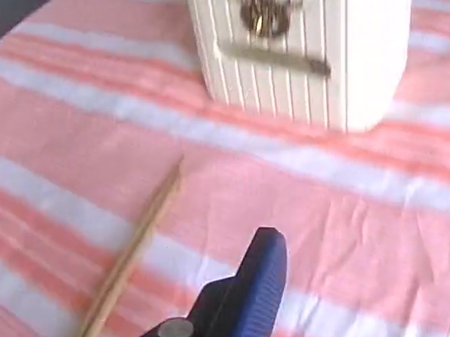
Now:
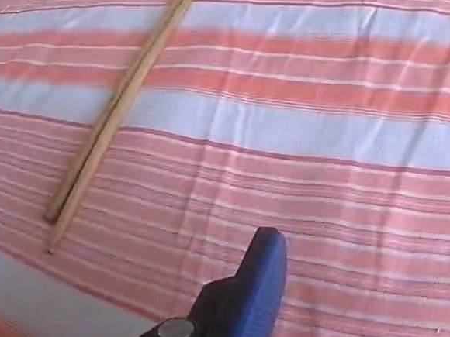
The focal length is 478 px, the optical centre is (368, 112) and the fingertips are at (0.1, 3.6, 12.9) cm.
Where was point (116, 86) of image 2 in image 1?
[83, 315]
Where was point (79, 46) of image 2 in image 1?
[51, 242]
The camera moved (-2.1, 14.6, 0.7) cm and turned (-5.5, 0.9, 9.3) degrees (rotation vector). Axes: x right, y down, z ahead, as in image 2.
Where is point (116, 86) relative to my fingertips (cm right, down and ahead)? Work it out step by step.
Match in image 1: (83, 315)
Lens distortion: too large to triangulate
Depth by eye ≈ 24.1 cm
Right of the camera ≈ -14.1 cm
Down from the camera ≈ -1.5 cm
From the fingertips = (right, down, depth) − fingertips = (-14.1, -1.5, 24.1) − (0.1, 3.6, 12.9) = (-14.2, -5.1, 11.2) cm
Would closing now pinch that exact spot? no
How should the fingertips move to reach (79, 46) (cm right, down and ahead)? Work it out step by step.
Match in image 1: (51, 242)
Lens distortion: too large to triangulate
Depth by eye ≈ 27.4 cm
Right of the camera ≈ -19.3 cm
Down from the camera ≈ -4.4 cm
From the fingertips = (right, down, depth) − fingertips = (-19.3, -4.4, 27.4) − (0.1, 3.6, 12.9) = (-19.4, -8.0, 14.5) cm
Would closing now pinch that exact spot? no
